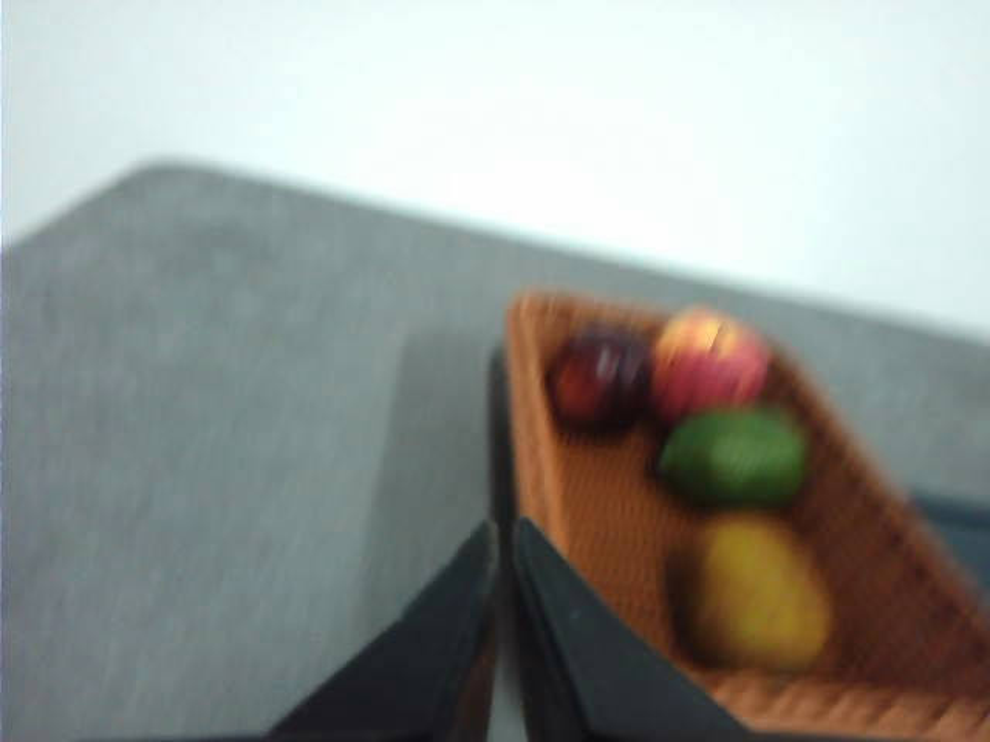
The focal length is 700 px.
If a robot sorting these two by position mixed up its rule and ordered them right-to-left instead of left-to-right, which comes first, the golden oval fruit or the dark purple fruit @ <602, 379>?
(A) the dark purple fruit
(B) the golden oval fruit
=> (B)
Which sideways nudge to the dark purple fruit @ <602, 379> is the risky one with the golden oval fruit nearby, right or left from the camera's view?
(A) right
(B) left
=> (A)
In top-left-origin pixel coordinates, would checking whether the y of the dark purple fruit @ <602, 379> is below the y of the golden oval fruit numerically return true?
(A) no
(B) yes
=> (B)
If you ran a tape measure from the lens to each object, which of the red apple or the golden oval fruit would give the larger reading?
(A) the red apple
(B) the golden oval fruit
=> (A)
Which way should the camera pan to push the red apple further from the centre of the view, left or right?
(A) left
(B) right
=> (A)
